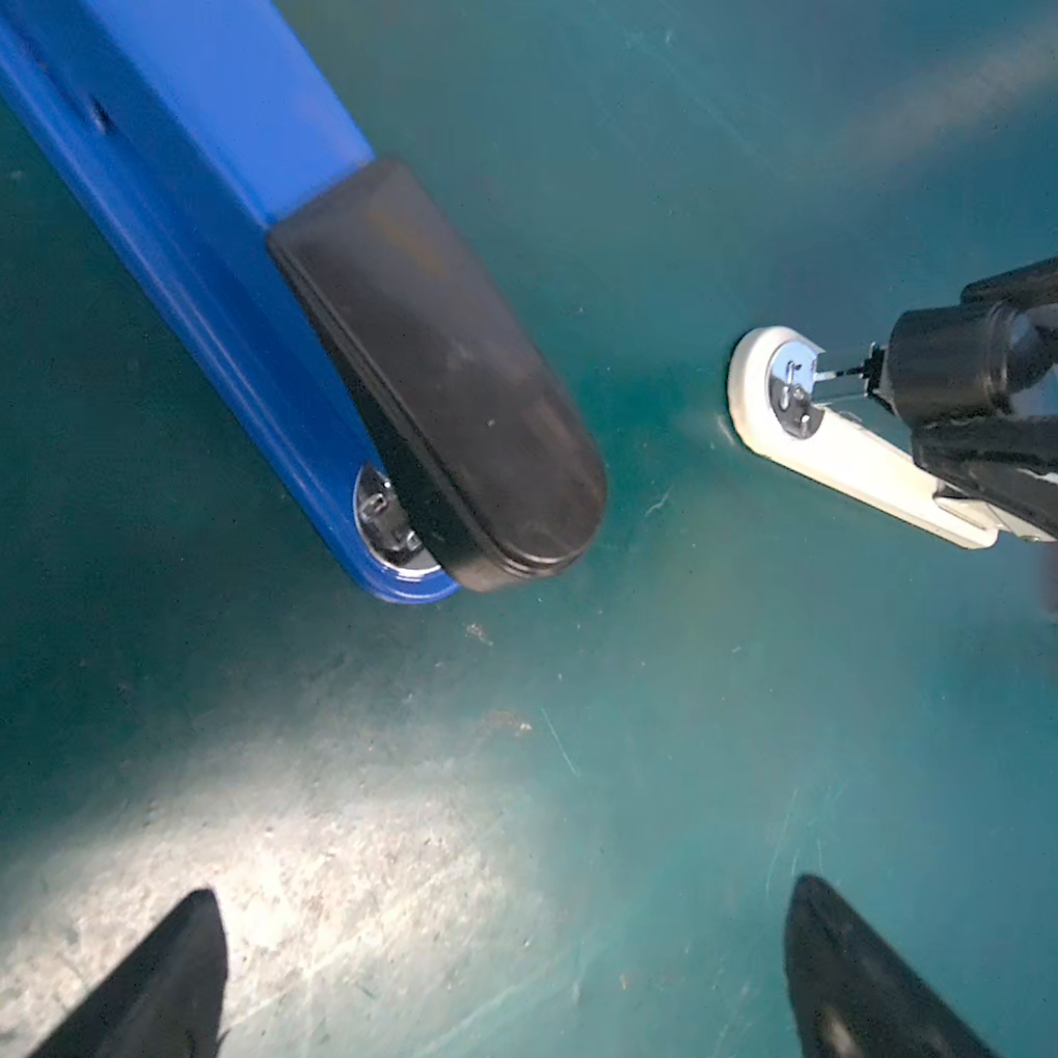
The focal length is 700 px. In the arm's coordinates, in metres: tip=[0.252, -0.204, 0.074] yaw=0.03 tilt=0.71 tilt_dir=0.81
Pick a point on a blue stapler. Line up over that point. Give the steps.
Blue stapler: pixel (166, 74)
Going straight down, the gripper lands at: (331, 773)
Offset right in the picture ≈ -0.038 m
Offset up in the picture ≈ 0.106 m
Picture right, in the arm's axes = (cos(yaw), sin(yaw)) = (cos(0.03), sin(0.03)) = (1.000, 0.030)
Picture up, in the arm's axes = (-sin(yaw), cos(yaw)) = (-0.030, 1.000)
Move = offset right × picture right + offset up × picture up = -0.038 × (1.000, 0.030) + 0.106 × (-0.030, 1.000) = (-0.041, 0.105) m
Target = tip + move = (0.252, -0.204) + (-0.041, 0.105) = (0.211, -0.099) m
Length of the move = √((-0.041)² + 0.105²) = 0.113 m
Lined up before moving (within 0.02 m)? 0.113 ≥ 0.02, so no
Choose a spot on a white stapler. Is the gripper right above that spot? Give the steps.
White stapler: pixel (844, 463)
Going straight down, the gripper lands at: (331, 773)
Offset right in the picture ≈ 0.158 m
Offset up in the picture ≈ 0.066 m
Picture right, in the arm's axes = (cos(yaw), sin(yaw)) = (cos(0.03), sin(0.03)) = (1.000, 0.030)
Picture up, in the arm's axes = (-sin(yaw), cos(yaw)) = (-0.030, 1.000)
Move = offset right × picture right + offset up × picture up = 0.158 × (1.000, 0.030) + 0.066 × (-0.030, 1.000) = (0.156, 0.071) m
Target = tip + move = (0.252, -0.204) + (0.156, 0.071) = (0.408, -0.133) m
Length of the move = √(0.156² + 0.071²) = 0.171 m
Lined up (within 0.02 m)? 0.171 ≥ 0.02, so no
